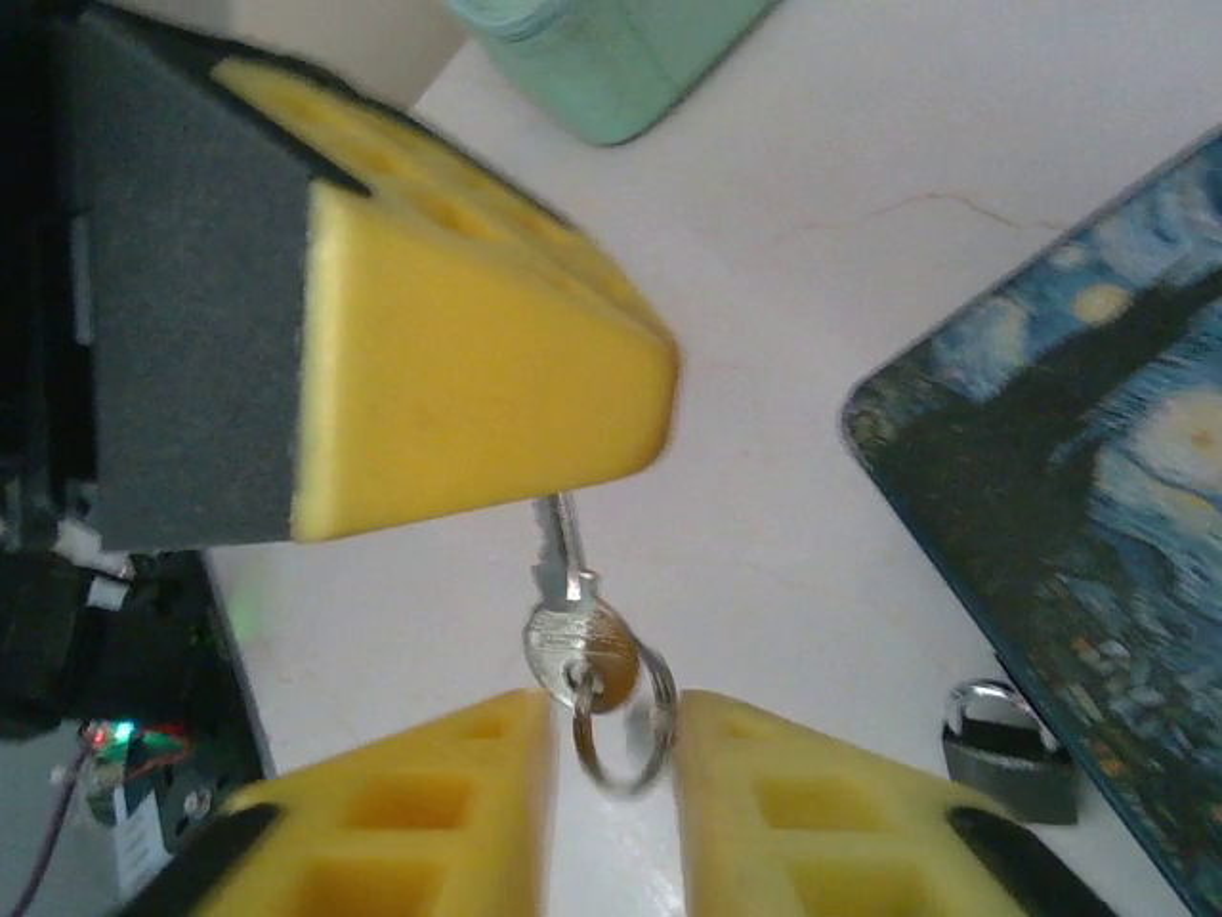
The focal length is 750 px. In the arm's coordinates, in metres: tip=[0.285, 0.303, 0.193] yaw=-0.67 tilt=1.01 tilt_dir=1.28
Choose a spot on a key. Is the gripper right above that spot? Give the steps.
Key: at (579, 639)
Going straight down, the gripper lands at: (617, 727)
Gap right in the picture ~ 0.000 m
Gap up in the picture ~ 0.009 m
Picture right, in the arm's axes = (cos(yaw), sin(yaw)) = (cos(-0.67), sin(-0.67)) = (0.784, -0.621)
Picture up, in the arm's axes = (-sin(yaw), cos(yaw)) = (0.621, 0.784)
Move = gap right * picture right + gap up * picture up = 0.000 * (0.784, -0.621) + 0.009 * (0.621, 0.784) = (0.006, 0.007) m
Goal = tip + move = (0.285, 0.303) + (0.006, 0.007) = (0.291, 0.310) m
Length of the move = sqrt(0.006**2 + 0.007**2) = 0.009 m
Lined up (within 0.02 m)? 0.009 < 0.02, so yes
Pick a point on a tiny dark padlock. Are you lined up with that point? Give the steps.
Tiny dark padlock: at (1020, 765)
Going straight down, the gripper lands at: (617, 727)
Gap right in the picture ~ 0.035 m
Gap up in the picture ~ 0.002 m
Picture right, in the arm's axes = (cos(yaw), sin(yaw)) = (cos(-0.67), sin(-0.67)) = (0.784, -0.621)
Picture up, in the arm's axes = (-sin(yaw), cos(yaw)) = (0.621, 0.784)
Move = gap right * picture right + gap up * picture up = 0.035 * (0.784, -0.621) + 0.002 * (0.621, 0.784) = (0.029, -0.020) m
Goal = tip + move = (0.285, 0.303) + (0.029, -0.020) = (0.314, 0.283) m
Length of the move = sqrt(0.029**2 + (-0.020)**2) = 0.035 m
Lined up (within 0.02 m)? 0.035 >= 0.02, so no
